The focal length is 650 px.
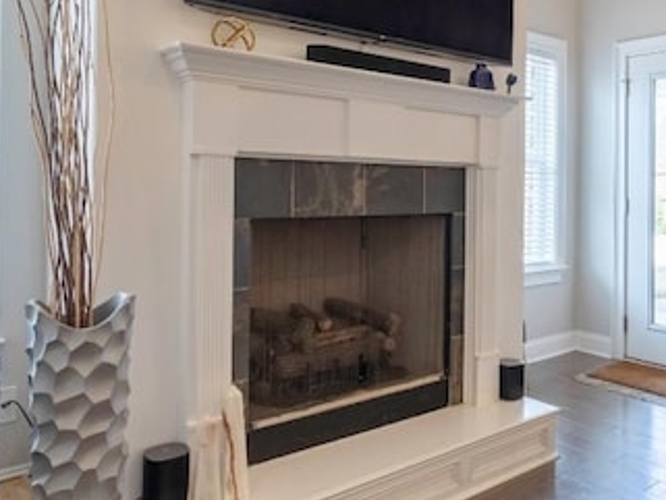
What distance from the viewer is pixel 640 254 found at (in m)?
3.99

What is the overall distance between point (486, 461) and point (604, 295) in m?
2.18

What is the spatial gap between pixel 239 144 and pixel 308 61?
0.37 meters

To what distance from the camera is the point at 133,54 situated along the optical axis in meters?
2.08

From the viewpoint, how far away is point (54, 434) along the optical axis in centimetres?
184

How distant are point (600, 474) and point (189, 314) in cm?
174

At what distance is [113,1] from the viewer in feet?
6.68

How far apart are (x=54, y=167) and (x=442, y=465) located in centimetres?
162

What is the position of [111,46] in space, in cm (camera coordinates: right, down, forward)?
(-64, -61, 204)

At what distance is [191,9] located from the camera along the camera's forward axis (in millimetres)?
2158

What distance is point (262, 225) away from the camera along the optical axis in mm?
2560

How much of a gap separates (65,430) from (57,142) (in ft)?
2.42

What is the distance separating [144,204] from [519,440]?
1.70m

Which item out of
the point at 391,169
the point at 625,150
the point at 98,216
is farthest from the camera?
the point at 625,150

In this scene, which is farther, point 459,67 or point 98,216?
point 459,67

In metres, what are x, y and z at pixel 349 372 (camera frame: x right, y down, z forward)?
(0.09, 0.50, 2.81)

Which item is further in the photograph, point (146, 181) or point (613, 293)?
point (613, 293)

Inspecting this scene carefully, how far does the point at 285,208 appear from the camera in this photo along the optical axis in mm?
2355

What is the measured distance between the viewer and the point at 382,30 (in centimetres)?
243

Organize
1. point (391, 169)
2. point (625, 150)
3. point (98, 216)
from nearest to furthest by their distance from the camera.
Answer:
point (98, 216) < point (391, 169) < point (625, 150)

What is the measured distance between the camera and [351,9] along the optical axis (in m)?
2.35

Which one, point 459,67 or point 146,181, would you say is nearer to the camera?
point 146,181

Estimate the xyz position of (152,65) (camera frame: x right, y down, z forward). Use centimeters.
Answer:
(-54, -58, 210)
